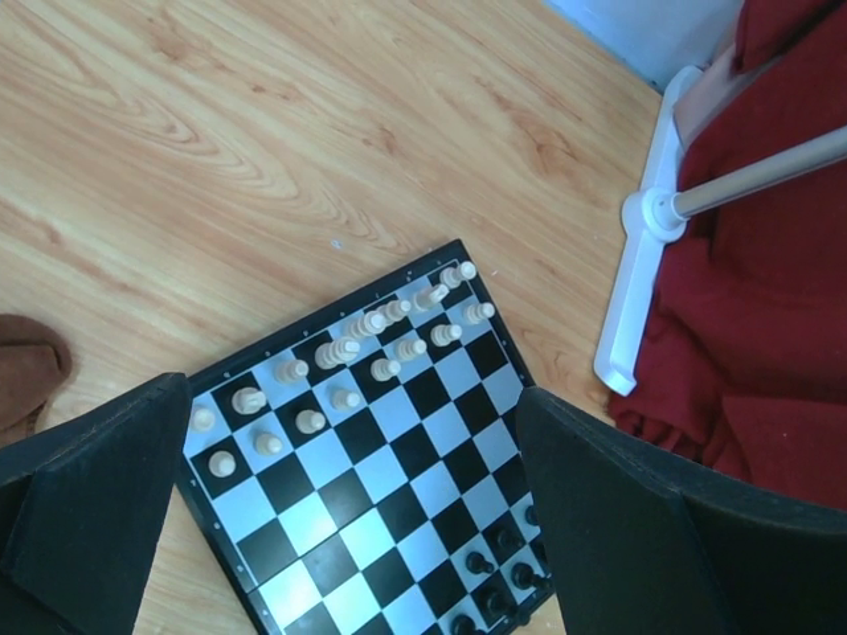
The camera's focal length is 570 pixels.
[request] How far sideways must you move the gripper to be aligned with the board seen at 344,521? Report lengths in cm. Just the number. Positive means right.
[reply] -0.6
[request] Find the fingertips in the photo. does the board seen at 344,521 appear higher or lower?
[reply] lower
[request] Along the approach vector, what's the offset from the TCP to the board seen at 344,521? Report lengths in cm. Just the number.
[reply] 6.7
